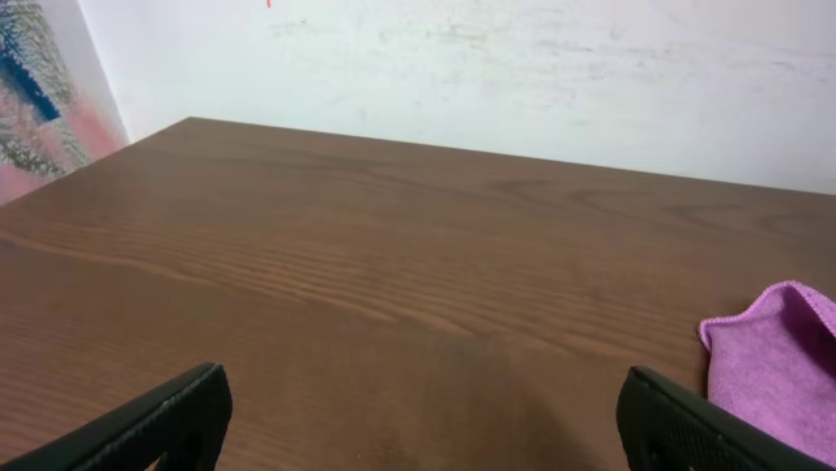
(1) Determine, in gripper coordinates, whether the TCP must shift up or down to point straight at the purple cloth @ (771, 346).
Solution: Shift down.
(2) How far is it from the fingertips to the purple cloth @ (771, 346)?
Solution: About 35.2 cm from the purple cloth.
